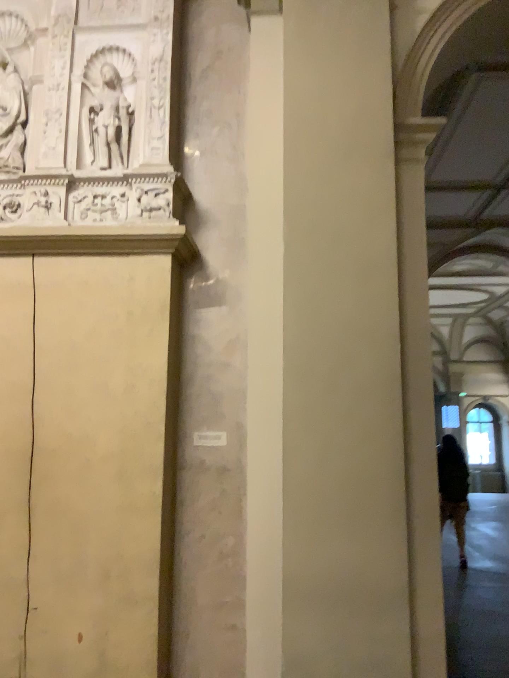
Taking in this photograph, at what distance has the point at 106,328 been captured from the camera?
111 inches

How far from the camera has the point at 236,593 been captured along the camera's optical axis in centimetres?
280

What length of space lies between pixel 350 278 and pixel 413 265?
0.36 m

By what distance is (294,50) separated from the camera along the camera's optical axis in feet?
9.39

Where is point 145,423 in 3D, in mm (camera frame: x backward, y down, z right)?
(-2727, 420, -531)

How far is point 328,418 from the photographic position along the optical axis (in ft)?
8.38

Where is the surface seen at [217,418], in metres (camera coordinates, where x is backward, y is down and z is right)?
(-2.94, 0.43, -0.20)

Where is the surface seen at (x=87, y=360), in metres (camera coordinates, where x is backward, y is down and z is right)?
(-2.81, 0.12, -0.84)

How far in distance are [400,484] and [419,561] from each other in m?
0.36

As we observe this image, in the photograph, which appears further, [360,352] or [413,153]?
[413,153]

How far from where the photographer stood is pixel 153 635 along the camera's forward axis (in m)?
2.57

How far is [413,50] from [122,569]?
119 inches

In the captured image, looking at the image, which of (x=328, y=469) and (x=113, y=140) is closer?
(x=328, y=469)

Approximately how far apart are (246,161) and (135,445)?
1.64 meters

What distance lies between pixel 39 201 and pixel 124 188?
460 mm

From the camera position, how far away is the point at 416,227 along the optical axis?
2.81 meters

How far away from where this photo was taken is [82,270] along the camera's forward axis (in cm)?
289

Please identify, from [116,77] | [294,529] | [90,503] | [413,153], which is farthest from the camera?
[116,77]

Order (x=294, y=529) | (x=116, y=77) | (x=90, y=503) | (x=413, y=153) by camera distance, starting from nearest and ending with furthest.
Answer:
(x=294, y=529), (x=90, y=503), (x=413, y=153), (x=116, y=77)

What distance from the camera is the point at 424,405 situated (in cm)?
270

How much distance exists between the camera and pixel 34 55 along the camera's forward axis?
10.4ft

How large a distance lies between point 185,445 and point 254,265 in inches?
40.0

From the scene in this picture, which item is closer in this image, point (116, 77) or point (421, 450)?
point (421, 450)
